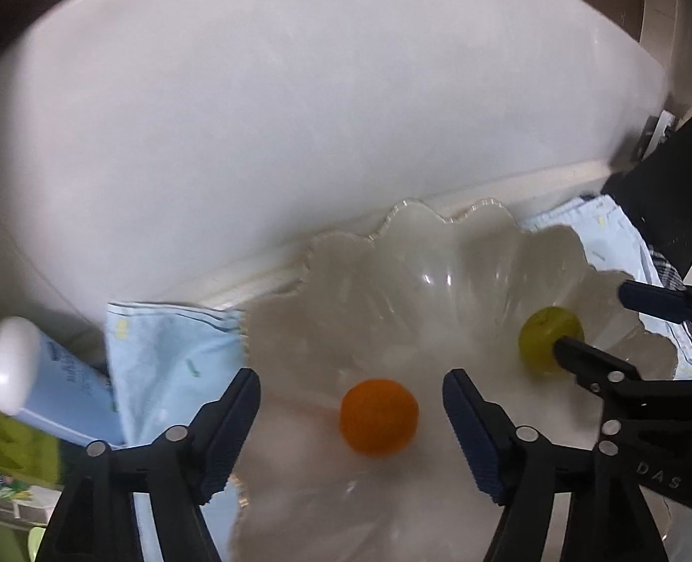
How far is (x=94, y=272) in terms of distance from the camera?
14.0 cm

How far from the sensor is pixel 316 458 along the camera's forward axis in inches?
5.85

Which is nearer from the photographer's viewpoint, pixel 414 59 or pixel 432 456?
pixel 414 59

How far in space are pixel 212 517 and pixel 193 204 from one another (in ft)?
0.628

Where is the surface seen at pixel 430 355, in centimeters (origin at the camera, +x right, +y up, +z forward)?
(5.7, -5.0, 19.7)

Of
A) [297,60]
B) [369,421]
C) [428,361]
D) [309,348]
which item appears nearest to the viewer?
[297,60]

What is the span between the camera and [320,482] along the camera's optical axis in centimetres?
14.0

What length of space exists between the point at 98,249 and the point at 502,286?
0.266 metres

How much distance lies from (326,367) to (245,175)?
11.8 cm

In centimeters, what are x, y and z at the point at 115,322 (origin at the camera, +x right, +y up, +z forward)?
(-14.7, -2.5, 15.4)

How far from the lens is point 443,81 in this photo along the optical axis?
0.147 metres

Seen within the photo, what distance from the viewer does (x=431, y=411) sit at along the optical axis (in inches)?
6.87

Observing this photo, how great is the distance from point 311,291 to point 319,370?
0.046 metres

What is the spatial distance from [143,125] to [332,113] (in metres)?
0.094

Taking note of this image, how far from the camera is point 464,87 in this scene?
15.4 centimetres

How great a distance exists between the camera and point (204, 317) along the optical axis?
0.597 ft

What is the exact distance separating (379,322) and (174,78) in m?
0.182

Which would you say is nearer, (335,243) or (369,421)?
(369,421)

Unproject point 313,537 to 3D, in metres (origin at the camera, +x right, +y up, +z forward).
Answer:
(-0.017, -0.126, 0.112)

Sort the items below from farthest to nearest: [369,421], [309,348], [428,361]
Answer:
[428,361] → [309,348] → [369,421]

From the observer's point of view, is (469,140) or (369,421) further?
(469,140)

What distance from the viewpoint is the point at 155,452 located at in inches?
2.42

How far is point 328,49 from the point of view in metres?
0.113
